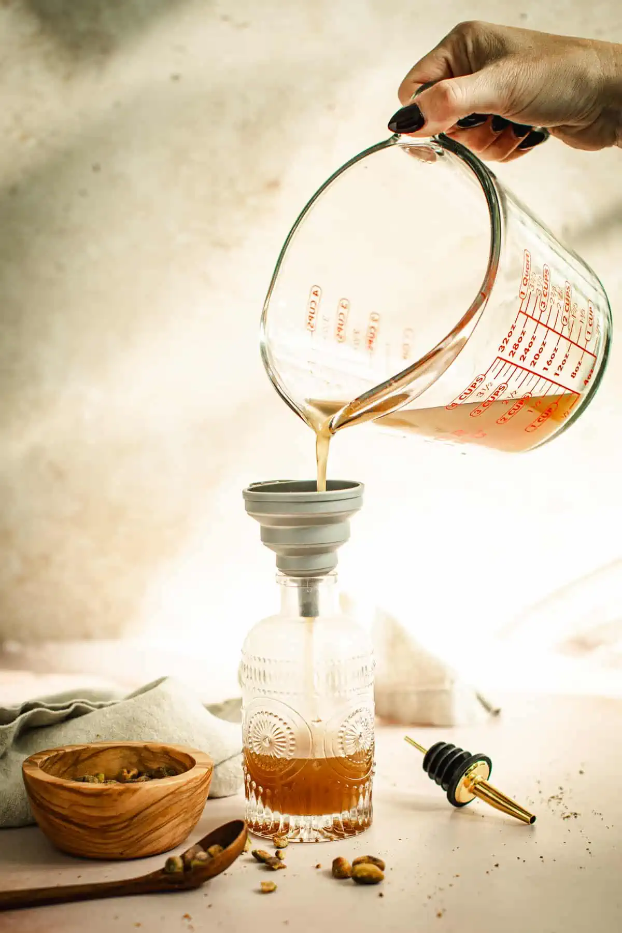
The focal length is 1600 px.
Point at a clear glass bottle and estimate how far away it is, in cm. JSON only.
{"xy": [308, 718], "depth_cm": 92.2}
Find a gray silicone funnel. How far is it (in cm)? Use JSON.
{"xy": [304, 522], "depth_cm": 90.2}
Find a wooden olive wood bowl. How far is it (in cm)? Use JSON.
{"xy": [116, 803], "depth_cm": 86.0}
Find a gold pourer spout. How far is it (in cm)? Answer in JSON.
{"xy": [466, 778], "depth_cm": 95.8}
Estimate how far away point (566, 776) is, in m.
1.034
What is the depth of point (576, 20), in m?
1.265
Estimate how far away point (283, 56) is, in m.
1.261
